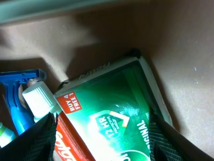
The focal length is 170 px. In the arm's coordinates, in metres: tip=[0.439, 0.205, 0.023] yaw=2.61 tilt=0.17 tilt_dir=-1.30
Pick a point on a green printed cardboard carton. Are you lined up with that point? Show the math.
Green printed cardboard carton: at (109, 108)
Spot straight below the gripper: (102, 125)
Gap right in the image ≈ 0.004 m
Gap up in the image ≈ 0.011 m
Image right, in the arm's axes = (cos(yaw), sin(yaw)) = (cos(2.61), sin(2.61)) = (-0.862, 0.507)
Image up, in the arm's axes = (-sin(yaw), cos(yaw)) = (-0.507, -0.862)
Move = gap right * image right + gap up * image up = 0.004 * (-0.862, 0.507) + 0.011 * (-0.507, -0.862) = (-0.009, -0.007) m
Goal = tip + move = (0.439, 0.205) + (-0.009, -0.007) = (0.430, 0.198) m
Length of the move = sqrt((-0.009)^2 + (-0.007)^2) = 0.011 m
Lined up (within 0.02 m)? 0.011 < 0.02, so yes
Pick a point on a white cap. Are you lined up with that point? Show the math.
White cap: at (40, 100)
Spot straight below the gripper: (102, 125)
Gap right in the image ≈ -0.041 m
Gap up in the image ≈ 0.006 m
Image right, in the arm's axes = (cos(yaw), sin(yaw)) = (cos(2.61), sin(2.61)) = (-0.862, 0.507)
Image up, in the arm's axes = (-sin(yaw), cos(yaw)) = (-0.507, -0.862)
Move = gap right * image right + gap up * image up = -0.041 * (-0.862, 0.507) + 0.006 * (-0.507, -0.862) = (0.032, -0.026) m
Goal = tip + move = (0.439, 0.205) + (0.032, -0.026) = (0.471, 0.179) m
Length of the move = sqrt(0.032^2 + (-0.026)^2) = 0.041 m
Lined up (within 0.02 m)? 0.041 >= 0.02, so no
